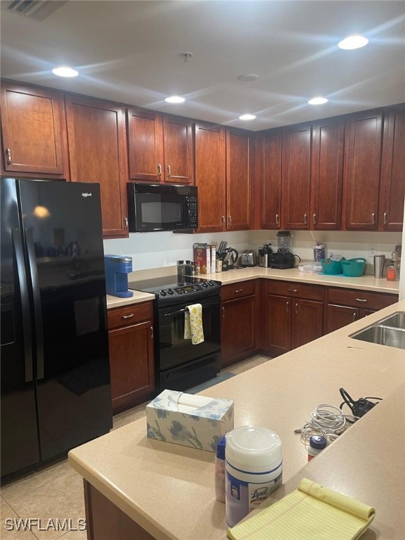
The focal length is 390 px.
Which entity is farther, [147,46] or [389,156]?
[389,156]

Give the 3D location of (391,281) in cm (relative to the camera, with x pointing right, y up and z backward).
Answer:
(168, -10, -350)

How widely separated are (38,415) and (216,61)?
2367 mm

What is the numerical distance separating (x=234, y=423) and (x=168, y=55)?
1.99 meters

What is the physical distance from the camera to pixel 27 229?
223 centimetres

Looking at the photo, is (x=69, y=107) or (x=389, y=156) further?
(x=389, y=156)

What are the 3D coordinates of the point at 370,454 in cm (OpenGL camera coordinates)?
(39, -43, -91)

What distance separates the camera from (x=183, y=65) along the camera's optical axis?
2367 mm

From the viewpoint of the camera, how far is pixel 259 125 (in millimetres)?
4020

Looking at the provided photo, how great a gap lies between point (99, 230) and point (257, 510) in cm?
208

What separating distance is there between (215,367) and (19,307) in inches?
78.1

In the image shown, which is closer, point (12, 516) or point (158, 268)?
point (12, 516)

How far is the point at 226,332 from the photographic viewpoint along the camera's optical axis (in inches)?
151

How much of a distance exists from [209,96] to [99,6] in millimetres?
1421

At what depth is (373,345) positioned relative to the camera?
6.12 feet

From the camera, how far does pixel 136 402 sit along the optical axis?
3.18 metres

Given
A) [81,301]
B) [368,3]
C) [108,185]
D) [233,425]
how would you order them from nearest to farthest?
[233,425] < [368,3] < [81,301] < [108,185]

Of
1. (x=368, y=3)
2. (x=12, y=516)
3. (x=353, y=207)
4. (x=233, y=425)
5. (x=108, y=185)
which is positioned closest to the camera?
(x=233, y=425)

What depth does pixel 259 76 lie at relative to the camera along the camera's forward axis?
2.58m

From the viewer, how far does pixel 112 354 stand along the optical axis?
2895 mm

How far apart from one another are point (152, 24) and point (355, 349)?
1.80 meters

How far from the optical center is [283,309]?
3.96m

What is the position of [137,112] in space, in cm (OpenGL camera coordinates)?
(-54, 130, -324)
